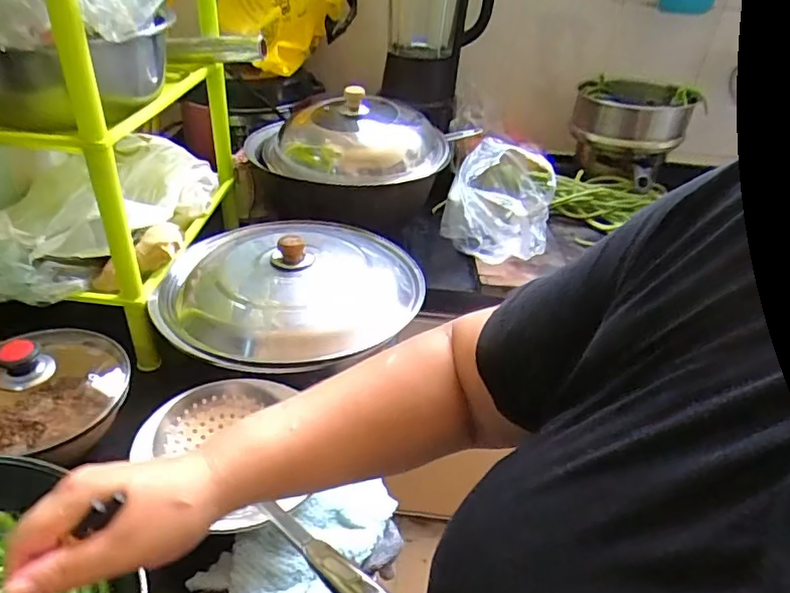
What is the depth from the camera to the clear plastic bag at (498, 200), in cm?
100.9
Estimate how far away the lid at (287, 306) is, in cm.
72.9
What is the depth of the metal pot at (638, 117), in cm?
116.9
